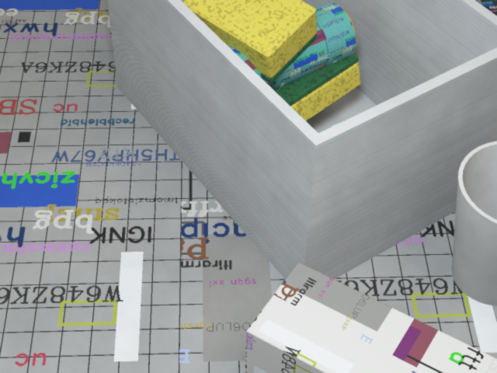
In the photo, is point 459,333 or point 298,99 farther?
point 298,99

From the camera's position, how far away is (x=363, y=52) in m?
0.880

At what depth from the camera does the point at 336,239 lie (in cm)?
72.2

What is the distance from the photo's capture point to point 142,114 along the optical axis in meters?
0.886

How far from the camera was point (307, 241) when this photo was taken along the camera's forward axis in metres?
0.697

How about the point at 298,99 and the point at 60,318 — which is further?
the point at 298,99

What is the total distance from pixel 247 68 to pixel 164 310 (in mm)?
202

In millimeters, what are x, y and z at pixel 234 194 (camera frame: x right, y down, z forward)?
(-12, 7, 778)

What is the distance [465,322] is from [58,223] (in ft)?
1.125

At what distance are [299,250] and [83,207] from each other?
20.6 centimetres

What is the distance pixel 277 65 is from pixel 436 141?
0.473ft

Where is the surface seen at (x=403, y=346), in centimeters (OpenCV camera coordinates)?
(10.5, 10.8, 63.7)

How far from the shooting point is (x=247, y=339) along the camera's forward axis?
25.65 inches

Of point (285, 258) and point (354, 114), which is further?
point (354, 114)

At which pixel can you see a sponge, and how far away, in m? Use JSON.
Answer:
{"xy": [261, 29], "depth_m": 0.758}

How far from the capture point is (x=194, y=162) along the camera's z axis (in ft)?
2.703

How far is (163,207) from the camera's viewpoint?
31.93 inches

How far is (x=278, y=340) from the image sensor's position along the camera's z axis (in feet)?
2.097
